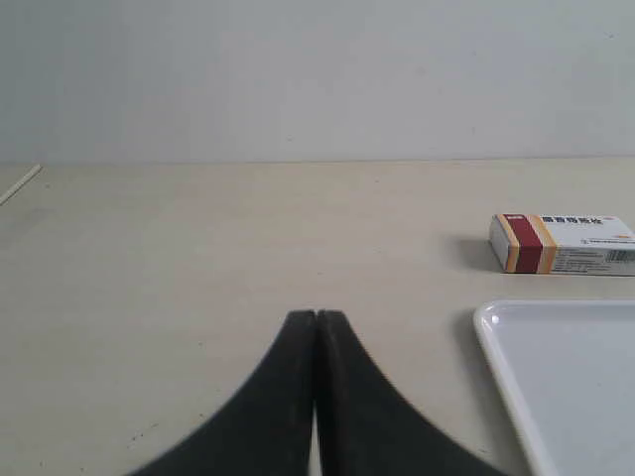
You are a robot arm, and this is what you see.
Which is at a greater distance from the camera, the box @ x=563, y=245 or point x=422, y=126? point x=422, y=126
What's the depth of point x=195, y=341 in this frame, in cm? 38.1 cm
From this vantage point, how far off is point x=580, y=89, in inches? 24.7 in
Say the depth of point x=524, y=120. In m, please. 0.649 m
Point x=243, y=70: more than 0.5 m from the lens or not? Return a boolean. true
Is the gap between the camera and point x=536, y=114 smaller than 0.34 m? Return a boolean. false
